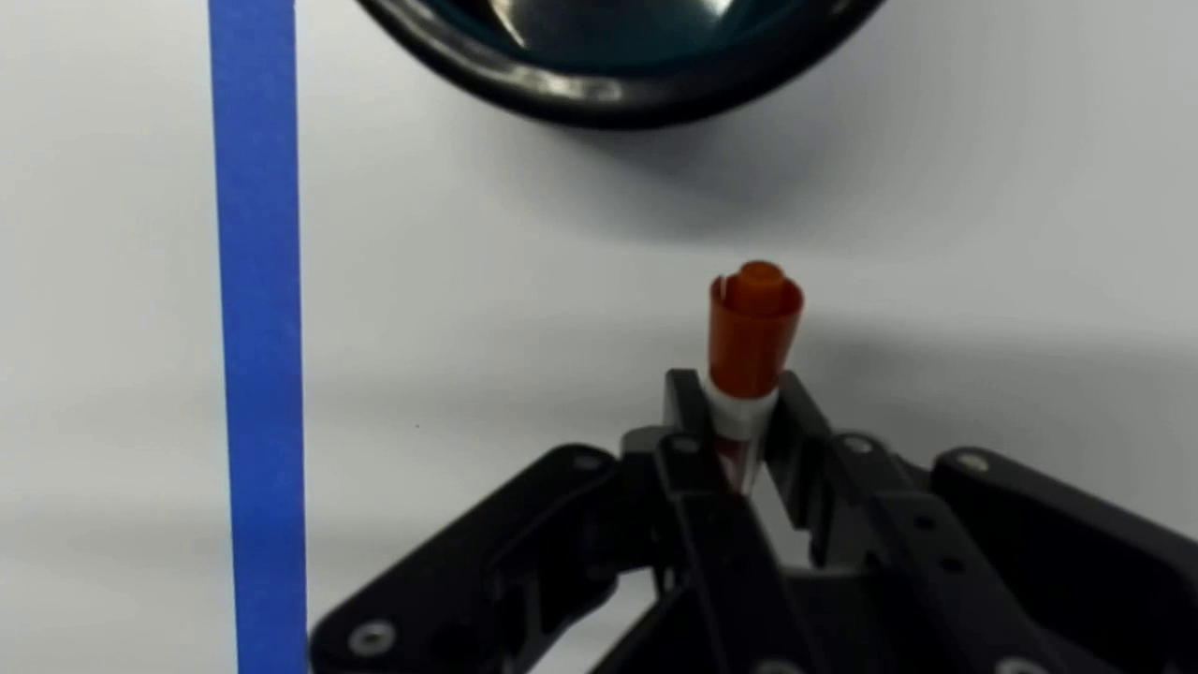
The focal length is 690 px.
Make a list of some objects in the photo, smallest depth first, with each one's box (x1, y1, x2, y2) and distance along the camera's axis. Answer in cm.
- black bowl: [358, 0, 883, 128]; 18.7 cm
- blue tape strip: [209, 0, 307, 674]; 19.2 cm

